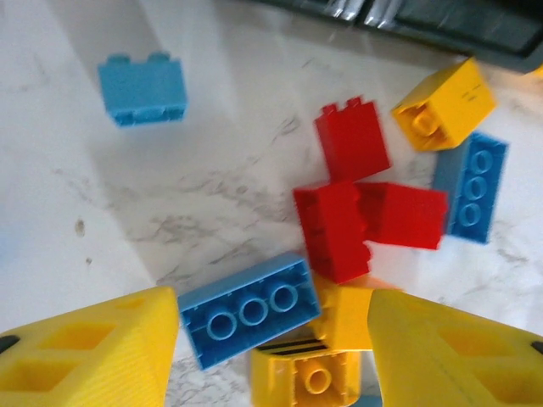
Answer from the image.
After mirroring the image horizontally, which of the two has the smaller x coordinate, the small light blue brick near (x=142, y=87) or the yellow brick near (x=310, y=373)? -> The yellow brick.
Which of the yellow brick near (x=310, y=373) or the small light blue brick near (x=142, y=87) has the larger y coordinate if y increases downward in the image? -> The yellow brick.
If this photo were rotated 360 degrees, which side would the small light blue brick near (x=142, y=87) be on, right or left? -> Left.
